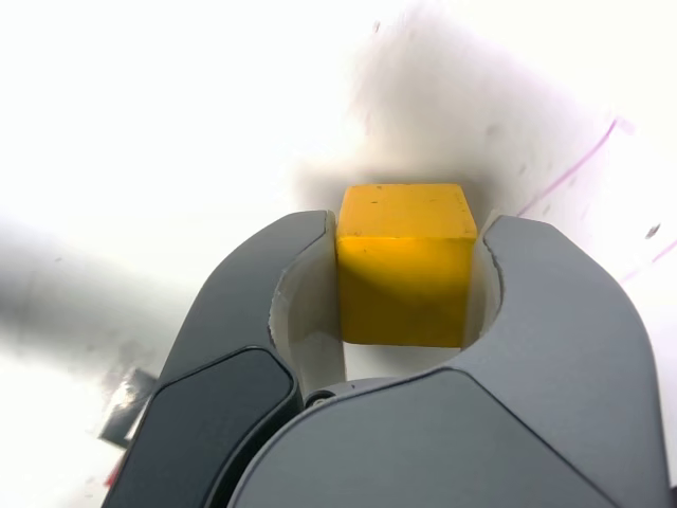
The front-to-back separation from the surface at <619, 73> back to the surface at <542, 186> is 2.6 centimetres.
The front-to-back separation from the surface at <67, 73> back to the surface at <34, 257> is 6.0 centimetres.
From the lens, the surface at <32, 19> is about 17.3 centimetres away.
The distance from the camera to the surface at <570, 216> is 18.3 centimetres.
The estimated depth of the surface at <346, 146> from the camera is 18.2 centimetres.
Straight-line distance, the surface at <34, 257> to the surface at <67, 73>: 11.8 centimetres.
